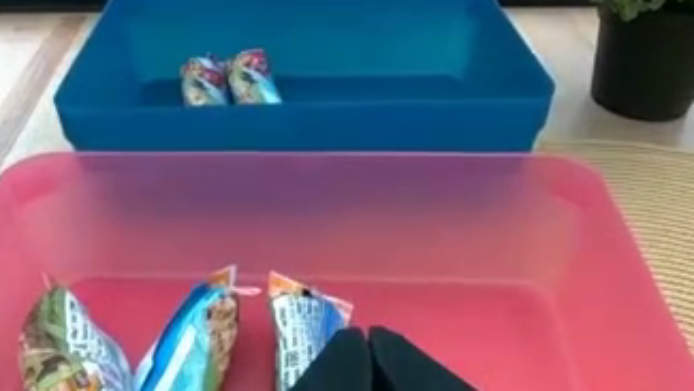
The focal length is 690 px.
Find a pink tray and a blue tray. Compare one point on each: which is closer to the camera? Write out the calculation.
Pink tray: at (475, 251), depth ≈ 31.8 cm
Blue tray: at (408, 71), depth ≈ 50.4 cm
Depths: 31.8 < 50.4
Closer: pink tray
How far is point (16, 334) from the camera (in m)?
0.29
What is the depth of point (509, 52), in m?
0.41
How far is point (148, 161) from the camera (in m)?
0.30
